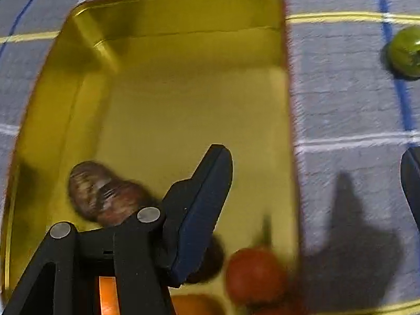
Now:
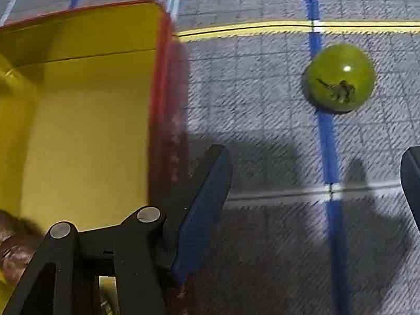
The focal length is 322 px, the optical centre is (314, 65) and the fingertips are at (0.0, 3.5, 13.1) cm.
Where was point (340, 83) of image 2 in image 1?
[417, 52]
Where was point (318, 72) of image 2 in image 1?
[398, 44]
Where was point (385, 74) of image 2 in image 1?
out of view
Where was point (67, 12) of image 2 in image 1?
out of view
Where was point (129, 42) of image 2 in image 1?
[234, 21]
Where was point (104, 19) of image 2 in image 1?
out of view
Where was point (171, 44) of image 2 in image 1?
[285, 21]
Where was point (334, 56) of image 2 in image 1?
[408, 34]
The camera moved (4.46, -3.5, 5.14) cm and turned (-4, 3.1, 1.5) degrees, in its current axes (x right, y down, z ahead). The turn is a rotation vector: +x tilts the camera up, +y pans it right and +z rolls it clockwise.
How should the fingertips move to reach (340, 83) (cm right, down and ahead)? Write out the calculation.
Same point in image 1: (417, 52)
Lens distortion: too large to triangulate
Depth by eye ~ 16.2 cm
Right of the camera = (x - centre x) * depth / focal length = (340 - 314) * 16.2 / 322 = 1.3 cm
Down from the camera = (y - centre y) * depth / focal length = (83 - 65) * 16.2 / 322 = 0.9 cm
Offset = (right, down, depth) - fingertips = (1.3, 0.9, 16.2) - (0.0, 3.5, 13.1) = (1.3, -2.6, 3.1) cm
If I closed now, would that point be between the fingertips? no
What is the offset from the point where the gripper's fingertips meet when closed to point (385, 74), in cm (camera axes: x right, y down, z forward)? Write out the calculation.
Same point in image 1: out of view, so can't triangulate
Depth by eye ~ 20.2 cm
Right of the camera = (x - centre x) * depth / focal length = (385 - 314) * 20.2 / 322 = 4.5 cm
Down from the camera = (y - centre y) * depth / focal length = (74 - 65) * 20.2 / 322 = 0.6 cm
Offset = (right, down, depth) - fingertips = (4.5, 0.6, 20.2) - (0.0, 3.5, 13.1) = (4.5, -2.9, 7.1) cm
If I closed now, would that point be between the fingertips? no
